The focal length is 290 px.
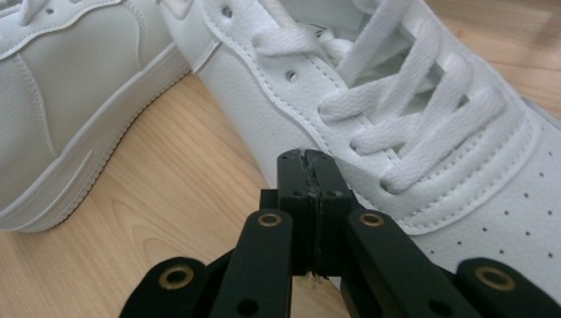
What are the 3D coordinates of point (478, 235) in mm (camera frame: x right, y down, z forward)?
(70, 27, 100)

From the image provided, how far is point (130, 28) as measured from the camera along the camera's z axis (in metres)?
0.191

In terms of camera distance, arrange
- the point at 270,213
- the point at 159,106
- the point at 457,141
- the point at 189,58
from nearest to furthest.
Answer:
the point at 270,213 < the point at 457,141 < the point at 189,58 < the point at 159,106

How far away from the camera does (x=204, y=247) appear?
175 mm

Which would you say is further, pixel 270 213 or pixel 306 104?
pixel 306 104

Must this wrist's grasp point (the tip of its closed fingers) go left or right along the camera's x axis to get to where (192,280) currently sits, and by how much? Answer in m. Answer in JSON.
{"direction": "left", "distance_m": 0.025}

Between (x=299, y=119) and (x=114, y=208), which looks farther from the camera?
(x=114, y=208)

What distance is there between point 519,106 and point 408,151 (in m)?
0.048

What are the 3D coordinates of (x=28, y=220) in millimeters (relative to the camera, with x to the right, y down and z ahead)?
(-174, 43, 198)

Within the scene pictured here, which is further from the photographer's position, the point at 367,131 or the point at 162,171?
the point at 162,171

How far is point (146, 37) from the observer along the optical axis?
0.200 meters

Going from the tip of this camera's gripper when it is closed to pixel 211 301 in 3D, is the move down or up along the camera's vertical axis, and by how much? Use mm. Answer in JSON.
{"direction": "down", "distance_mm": 22}

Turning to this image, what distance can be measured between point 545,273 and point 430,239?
0.112ft

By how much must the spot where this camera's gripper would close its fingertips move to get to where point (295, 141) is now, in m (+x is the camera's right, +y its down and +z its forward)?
(-0.002, -0.014, 0.010)

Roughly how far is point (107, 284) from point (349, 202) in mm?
183

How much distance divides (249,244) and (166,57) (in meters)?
0.196

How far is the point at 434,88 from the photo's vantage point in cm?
11.2

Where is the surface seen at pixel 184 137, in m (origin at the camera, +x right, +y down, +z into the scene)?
(-0.070, -0.016, 0.213)

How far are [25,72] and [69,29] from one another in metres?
0.034

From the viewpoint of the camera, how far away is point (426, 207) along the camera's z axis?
0.346 feet

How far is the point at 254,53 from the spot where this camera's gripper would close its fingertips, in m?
0.054

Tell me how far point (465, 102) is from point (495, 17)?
11.9cm

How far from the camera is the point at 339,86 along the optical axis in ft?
0.375

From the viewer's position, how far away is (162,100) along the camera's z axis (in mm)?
235

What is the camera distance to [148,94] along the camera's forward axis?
22.6 centimetres

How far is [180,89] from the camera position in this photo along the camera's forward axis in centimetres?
23.3

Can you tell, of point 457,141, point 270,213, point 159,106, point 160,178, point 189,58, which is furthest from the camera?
point 159,106
